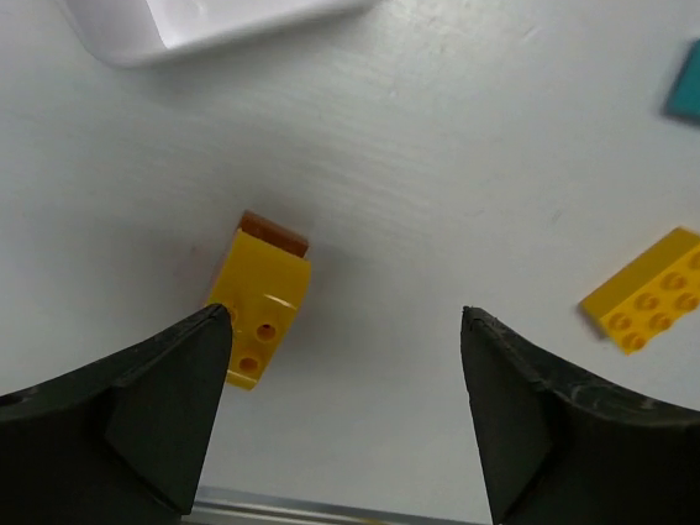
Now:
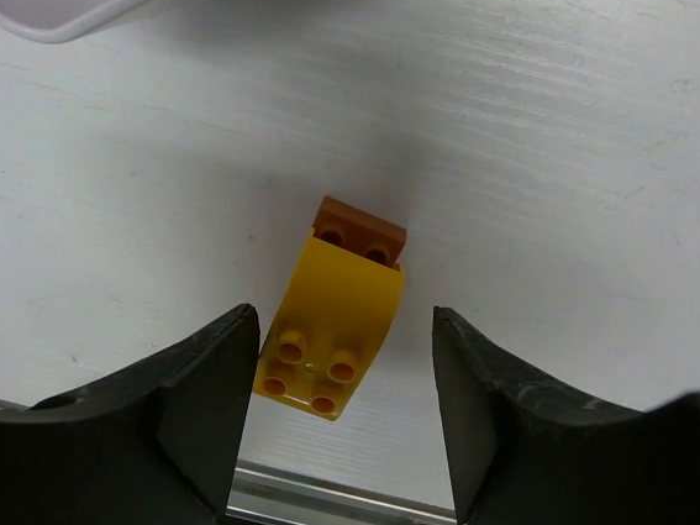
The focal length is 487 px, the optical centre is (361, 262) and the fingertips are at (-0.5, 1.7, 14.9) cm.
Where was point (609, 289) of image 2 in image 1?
[462, 290]
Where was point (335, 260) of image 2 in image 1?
[260, 248]
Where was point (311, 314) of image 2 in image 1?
[242, 288]
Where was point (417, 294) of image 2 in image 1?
[317, 292]
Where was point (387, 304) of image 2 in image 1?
[299, 284]
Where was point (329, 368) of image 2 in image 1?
[255, 330]
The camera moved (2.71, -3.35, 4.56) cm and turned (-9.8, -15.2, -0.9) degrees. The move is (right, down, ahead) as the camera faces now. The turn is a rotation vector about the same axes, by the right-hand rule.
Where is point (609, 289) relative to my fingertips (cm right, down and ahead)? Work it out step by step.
Match in image 1: (462, 290)
Lens distortion: small
With the camera's turn undone = (462, 290) rotated by (9.8, 15.2, 0.9) degrees = (610, 207)
Parallax in y = 207 - 289 = -82 px
Pixels from centre = 207 - 262 = -55 px
Depth = (focal length × move down - pixels from centre × move ahead) / parallax = (487 × (-3.35) - (-55) × 4.56) / (-82) = (-1631.45 - (-250.8)) / (-82) = -1380.65 / (-82) = 16.8 cm
Right of the camera = (x - centre x) × depth / focal length = (609 - 361) × 16.8 / 487 = 8.6 cm
Down from the camera = (y - centre y) × depth / focal length = (289 - 262) × 16.8 / 487 = 0.9 cm
Offset = (right, down, depth) - fingertips = (8.6, 0.9, 16.8) - (-0.5, 1.7, 14.9) = (9.1, -0.8, 1.9) cm
Is that point where the fingertips would close? no
